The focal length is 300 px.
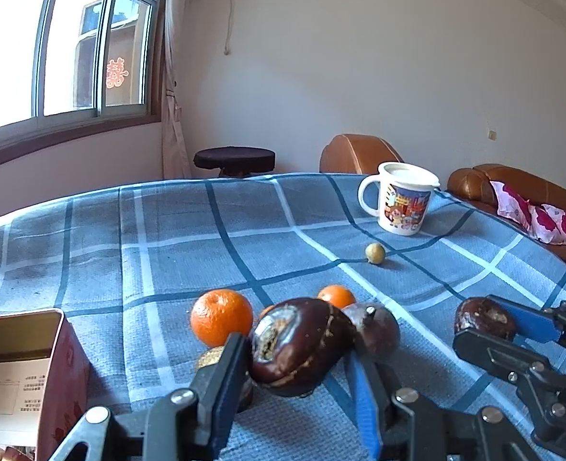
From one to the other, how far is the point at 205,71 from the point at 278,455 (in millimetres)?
2678

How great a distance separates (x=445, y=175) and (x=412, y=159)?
0.384 m

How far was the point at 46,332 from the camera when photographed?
155 millimetres

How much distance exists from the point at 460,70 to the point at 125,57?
2747 mm

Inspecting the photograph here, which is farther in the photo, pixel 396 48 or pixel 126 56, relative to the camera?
pixel 396 48

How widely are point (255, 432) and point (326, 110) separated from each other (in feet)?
8.170

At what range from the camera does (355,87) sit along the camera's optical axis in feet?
7.279

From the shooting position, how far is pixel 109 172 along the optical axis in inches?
61.84

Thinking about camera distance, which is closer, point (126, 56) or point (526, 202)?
point (126, 56)

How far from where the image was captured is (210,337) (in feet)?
0.631

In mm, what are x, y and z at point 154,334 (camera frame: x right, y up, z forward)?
(-104, -80, 208)

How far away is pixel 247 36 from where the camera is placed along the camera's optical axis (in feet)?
6.893

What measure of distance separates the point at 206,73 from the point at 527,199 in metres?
3.065

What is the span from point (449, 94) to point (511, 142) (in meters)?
0.853

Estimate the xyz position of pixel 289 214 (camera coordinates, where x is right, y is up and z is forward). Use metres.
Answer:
(0.010, 0.024, 0.432)

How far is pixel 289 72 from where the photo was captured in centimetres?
221.6

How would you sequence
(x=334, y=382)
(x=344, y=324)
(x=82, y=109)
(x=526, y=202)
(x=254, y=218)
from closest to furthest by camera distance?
(x=344, y=324) < (x=334, y=382) < (x=254, y=218) < (x=82, y=109) < (x=526, y=202)

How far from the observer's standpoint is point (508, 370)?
93 millimetres

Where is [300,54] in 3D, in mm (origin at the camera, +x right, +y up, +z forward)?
(130, 1484, 2147)

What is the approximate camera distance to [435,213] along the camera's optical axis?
0.469m

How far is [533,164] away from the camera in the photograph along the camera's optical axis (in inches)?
88.15

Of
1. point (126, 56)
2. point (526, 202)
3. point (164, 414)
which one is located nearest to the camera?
point (164, 414)
